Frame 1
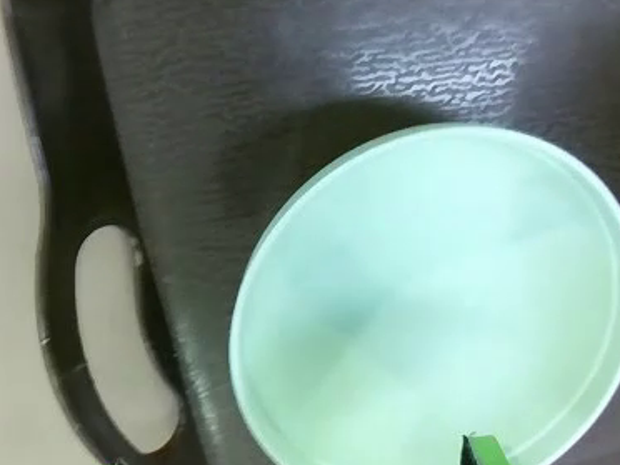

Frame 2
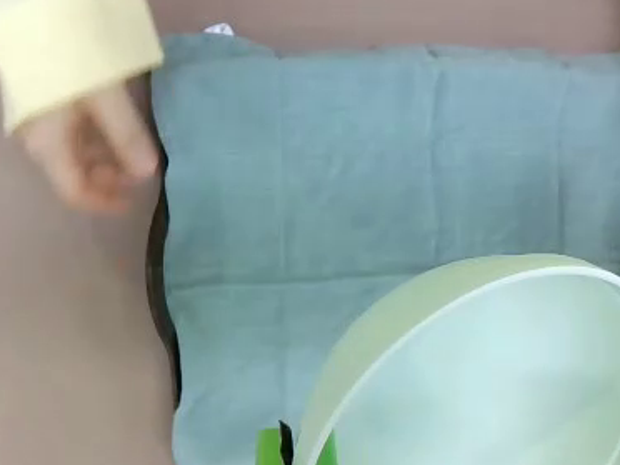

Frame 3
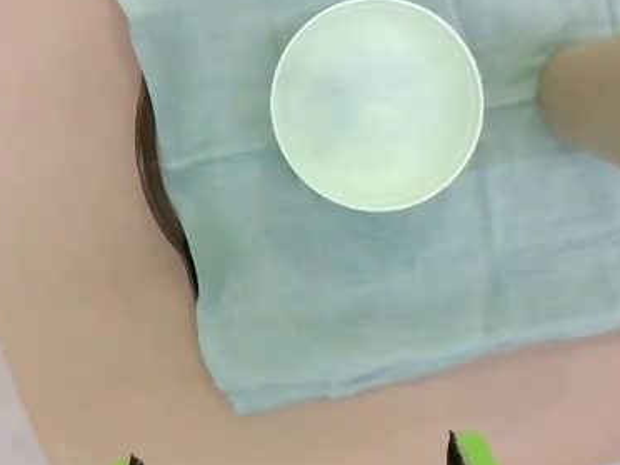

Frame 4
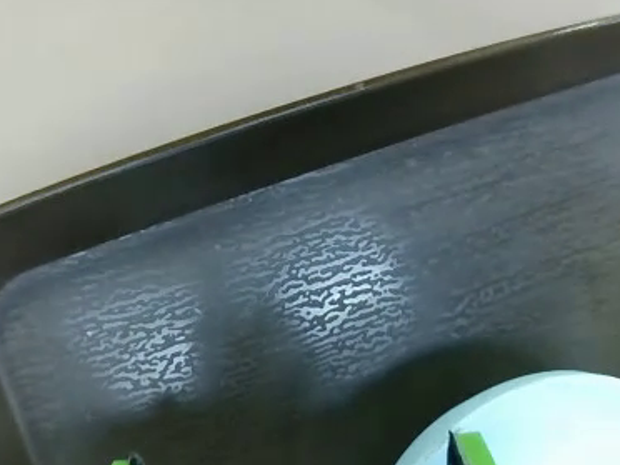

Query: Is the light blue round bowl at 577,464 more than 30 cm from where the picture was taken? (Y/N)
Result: N
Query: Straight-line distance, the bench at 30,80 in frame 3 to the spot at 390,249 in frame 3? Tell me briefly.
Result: About 25.6 cm apart.
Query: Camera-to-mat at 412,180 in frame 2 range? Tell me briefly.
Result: It's about 44.3 cm away.
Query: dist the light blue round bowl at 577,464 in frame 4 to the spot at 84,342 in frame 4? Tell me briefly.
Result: Roughly 15.3 cm.
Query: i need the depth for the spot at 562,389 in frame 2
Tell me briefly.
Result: Close to 17.0 cm.
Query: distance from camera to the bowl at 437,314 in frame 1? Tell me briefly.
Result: Close to 19.4 cm.
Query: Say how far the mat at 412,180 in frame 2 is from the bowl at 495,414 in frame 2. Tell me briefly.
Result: approx 28.8 cm
